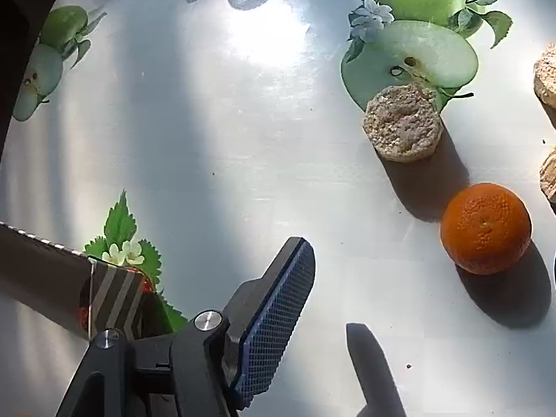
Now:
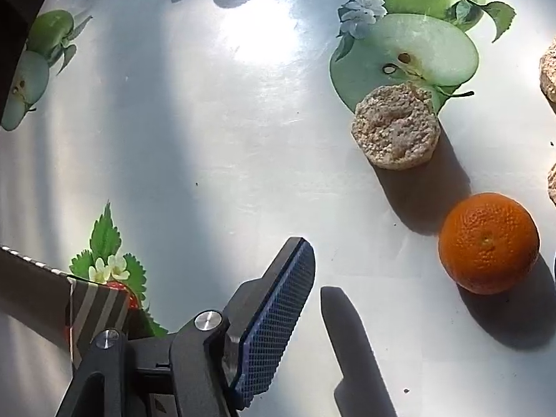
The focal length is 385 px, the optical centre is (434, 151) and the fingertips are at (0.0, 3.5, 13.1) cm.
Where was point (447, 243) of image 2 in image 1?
[449, 227]
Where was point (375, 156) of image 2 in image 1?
[384, 149]
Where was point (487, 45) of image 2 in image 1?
[486, 51]
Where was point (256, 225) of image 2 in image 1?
[270, 212]
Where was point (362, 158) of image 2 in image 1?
[371, 152]
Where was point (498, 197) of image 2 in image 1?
[495, 187]
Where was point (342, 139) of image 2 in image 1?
[352, 135]
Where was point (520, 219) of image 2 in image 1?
[514, 205]
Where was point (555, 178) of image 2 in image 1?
[546, 172]
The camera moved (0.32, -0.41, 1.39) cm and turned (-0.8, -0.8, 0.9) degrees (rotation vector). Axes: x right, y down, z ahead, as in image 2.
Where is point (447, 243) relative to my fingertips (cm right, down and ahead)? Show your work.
In image 1: (449, 227)
Lens distortion: small
With the camera's turn undone = (449, 227) rotated by (0.8, 0.8, -0.9) degrees = (455, 221)
Shift in y = 221 - 243 = -22 px
Pixels from centre = 221 - 151 = 70 px
Depth = (focal length * move down - pixels from centre * move ahead) / shift = (385 * (-0.41) - 70 * 1.39) / (-22) = (-157.85 - 97.3) / (-22) = -255.15 / (-22) = 11.6 cm
Right of the camera = (x - centre x) * depth / focal length = (447 - 434) * 11.6 / 385 = 0.4 cm
Down from the camera = (y - centre y) * depth / focal length = (243 - 151) * 11.6 / 385 = 2.8 cm
From the fingertips = (right, down, depth) - fingertips = (0.4, 2.8, 11.6) - (0.0, 3.5, 13.1) = (0.4, -0.7, -1.5) cm
Is that point where the fingertips would close? maybe
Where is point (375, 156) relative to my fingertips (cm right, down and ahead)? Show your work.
In image 1: (384, 149)
Lens distortion: small
With the camera's turn undone = (384, 149) rotated by (0.8, 0.8, -0.9) degrees = (389, 144)
Shift in x = 389 - 375 = 14 px
Pixels from centre = 389 - 434 = -45 px
Depth = (focal length * move right - pixels from centre * move ahead) / shift = (385 * 0.32 - (-45) * 1.39) / 14 = (123.2 - (-62.55)) / 14 = 185.75 / 14 = 13.3 cm
Right of the camera = (x - centre x) * depth / focal length = (375 - 434) * 13.3 / 385 = -2.0 cm
Down from the camera = (y - centre y) * depth / focal length = (156 - 151) * 13.3 / 385 = 0.2 cm
From the fingertips = (right, down, depth) - fingertips = (-2.0, 0.2, 13.3) - (0.0, 3.5, 13.1) = (-2.0, -3.3, 0.2) cm
Is that point where the fingertips would close? no
